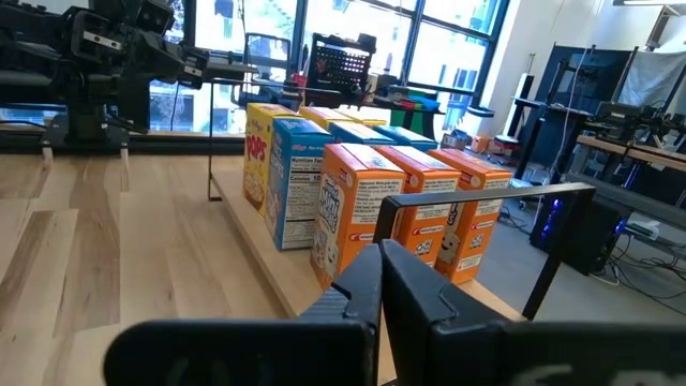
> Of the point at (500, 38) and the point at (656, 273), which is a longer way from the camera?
The point at (500, 38), I'd say.
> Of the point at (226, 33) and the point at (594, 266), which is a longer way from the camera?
The point at (226, 33), I'd say.
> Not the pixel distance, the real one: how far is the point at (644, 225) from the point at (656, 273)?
approx 0.37 m
